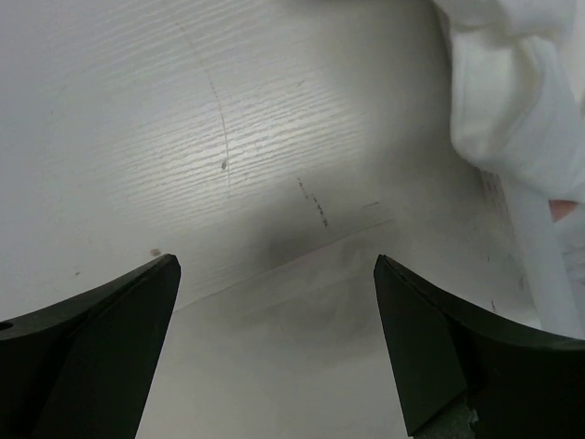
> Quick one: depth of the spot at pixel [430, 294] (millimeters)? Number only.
102
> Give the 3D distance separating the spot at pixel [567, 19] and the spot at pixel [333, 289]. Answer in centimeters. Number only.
17.7
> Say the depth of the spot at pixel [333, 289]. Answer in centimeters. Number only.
24.0
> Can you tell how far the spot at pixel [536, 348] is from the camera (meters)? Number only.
0.059
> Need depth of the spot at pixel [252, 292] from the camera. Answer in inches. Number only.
9.5
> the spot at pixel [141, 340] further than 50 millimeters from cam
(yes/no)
yes
